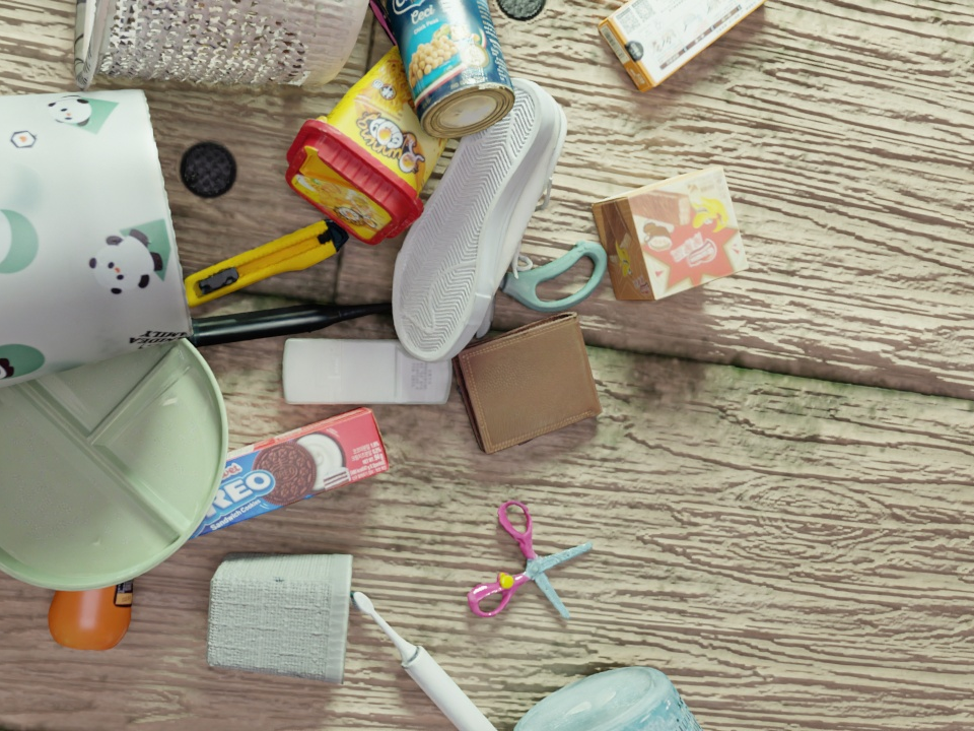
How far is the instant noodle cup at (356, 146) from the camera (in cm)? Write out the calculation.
Edges: (287, 182), (407, 80)
True size across the view ≈ 13.0 cm
Apparent size = √((407 − 287)² + (182 − 80)²) = 157 px
Focal length ≈ 930 px
Distance = focal length × true size ÷ apparent size = 930 × 13.0 ÷ 157 = 77.0 cm
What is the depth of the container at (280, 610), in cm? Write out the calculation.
Edges: (208, 618), (348, 618)
True size across the view ≈ 11.8 cm
Apparent size = 348 − 208 = 140 px
Distance = focal length × true size ÷ apparent size = 930 × 11.8 ÷ 140 = 78.4 cm
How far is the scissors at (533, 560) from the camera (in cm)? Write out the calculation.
Edges: (522, 502), (481, 617)
True size across the view ≈ 11.3 cm
Apparent size = √((522 − 481)² + (617 − 502)²) = 122 px
Distance = focal length × true size ÷ apparent size = 930 × 11.3 ÷ 122 = 86.1 cm
